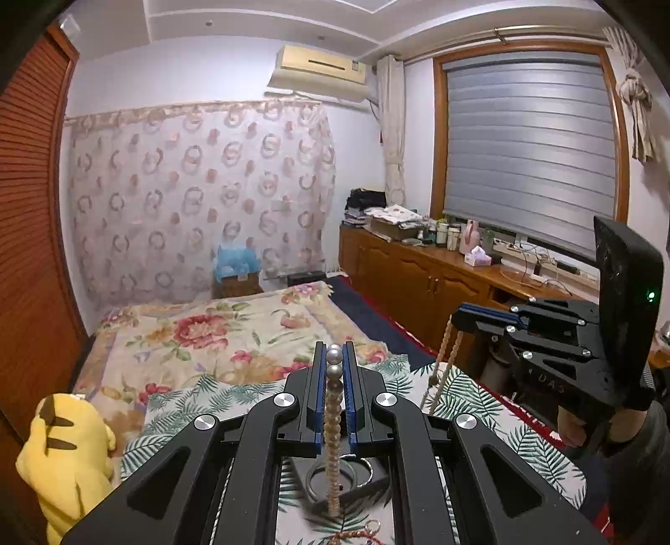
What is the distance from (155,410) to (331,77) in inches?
95.33

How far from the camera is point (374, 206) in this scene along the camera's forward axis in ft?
7.133

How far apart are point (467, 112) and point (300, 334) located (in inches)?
77.11

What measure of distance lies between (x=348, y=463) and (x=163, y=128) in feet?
7.129

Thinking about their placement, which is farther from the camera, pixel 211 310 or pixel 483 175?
pixel 483 175

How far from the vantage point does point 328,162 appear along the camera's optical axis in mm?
2088

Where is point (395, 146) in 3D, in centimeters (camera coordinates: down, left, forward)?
(-120.6, -52.6, 196.5)

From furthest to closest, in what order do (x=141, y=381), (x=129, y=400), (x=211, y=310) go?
(x=211, y=310), (x=141, y=381), (x=129, y=400)

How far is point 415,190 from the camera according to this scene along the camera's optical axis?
6.687ft

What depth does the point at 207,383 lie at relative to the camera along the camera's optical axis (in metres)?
0.716

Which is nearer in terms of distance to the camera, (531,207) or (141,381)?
(141,381)

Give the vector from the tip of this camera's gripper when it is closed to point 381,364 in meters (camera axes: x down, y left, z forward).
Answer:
(0.258, -0.176, 0.791)

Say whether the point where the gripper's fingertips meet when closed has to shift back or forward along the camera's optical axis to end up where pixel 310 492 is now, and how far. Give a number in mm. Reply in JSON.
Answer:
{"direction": "forward", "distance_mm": 121}

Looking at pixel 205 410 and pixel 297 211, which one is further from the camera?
pixel 297 211

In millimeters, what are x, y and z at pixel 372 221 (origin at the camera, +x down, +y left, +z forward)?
(-510, -297, 1987)

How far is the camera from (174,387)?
2.344 feet

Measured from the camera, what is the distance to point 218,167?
5.537 feet

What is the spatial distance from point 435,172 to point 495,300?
1166 millimetres

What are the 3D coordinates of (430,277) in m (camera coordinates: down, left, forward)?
(-0.050, -0.611, 1.561)

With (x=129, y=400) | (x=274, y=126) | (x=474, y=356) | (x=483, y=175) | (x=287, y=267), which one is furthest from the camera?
(x=287, y=267)

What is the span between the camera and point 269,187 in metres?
1.943

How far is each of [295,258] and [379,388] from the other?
2201 millimetres

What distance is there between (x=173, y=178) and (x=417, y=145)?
199.1 centimetres

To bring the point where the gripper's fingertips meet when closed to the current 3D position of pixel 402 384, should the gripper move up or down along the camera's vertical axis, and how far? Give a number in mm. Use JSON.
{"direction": "down", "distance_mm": 161}

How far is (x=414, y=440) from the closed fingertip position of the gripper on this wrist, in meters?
0.075

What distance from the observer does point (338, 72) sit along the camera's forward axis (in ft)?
5.310

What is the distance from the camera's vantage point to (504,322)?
0.513 ft
